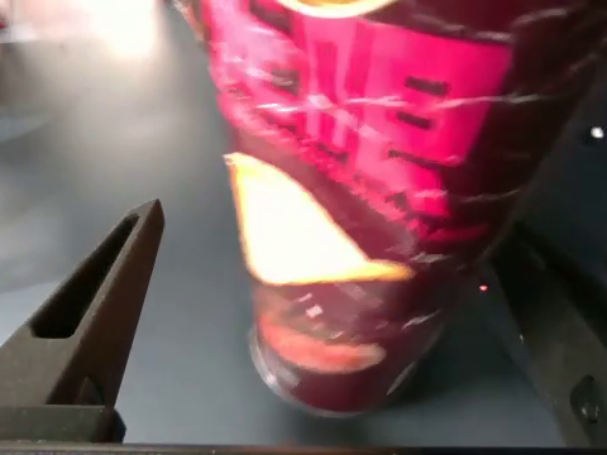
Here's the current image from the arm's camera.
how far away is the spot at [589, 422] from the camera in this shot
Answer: 7.8 cm
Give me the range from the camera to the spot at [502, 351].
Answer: 18.3 cm
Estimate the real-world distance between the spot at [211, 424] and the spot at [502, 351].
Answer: 12.8 cm
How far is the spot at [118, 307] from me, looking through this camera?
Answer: 8.8 cm
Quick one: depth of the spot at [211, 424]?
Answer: 16.5 cm
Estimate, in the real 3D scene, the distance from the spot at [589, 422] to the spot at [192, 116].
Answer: 25.3 cm
